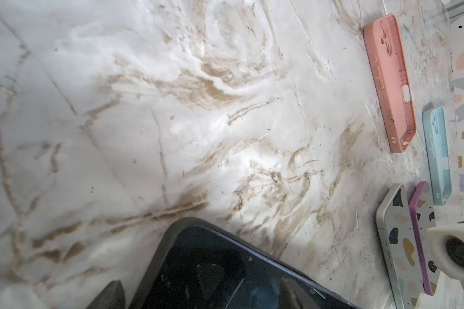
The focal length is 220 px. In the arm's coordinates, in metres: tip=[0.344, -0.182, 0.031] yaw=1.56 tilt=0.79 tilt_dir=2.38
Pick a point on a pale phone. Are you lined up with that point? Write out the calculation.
Pale phone: at (394, 251)
Going straight down, the gripper lands at: (189, 288)
Offset right in the image ≈ 0.258 m
Offset up in the image ≈ -0.024 m (as if seen from straight overhead; perspective puts the point's pixel above the landing spot)
Image right, in the arm's axes = (cos(yaw), sin(yaw)) = (cos(1.56), sin(1.56)) = (0.011, 1.000)
Image up, in the arm's axes = (-sin(yaw), cos(yaw)) = (-1.000, 0.011)
Move = offset right * image right + offset up * image up = 0.258 * (0.011, 1.000) + (-0.024) * (-1.000, 0.011) = (0.027, 0.258) m
Target = tip + move = (0.344, -0.182) + (0.027, 0.258) = (0.371, 0.076) m
Distance to move = sqrt(0.027^2 + 0.258^2) = 0.259 m
Lined up (within 0.02 m)? 0.259 >= 0.02, so no
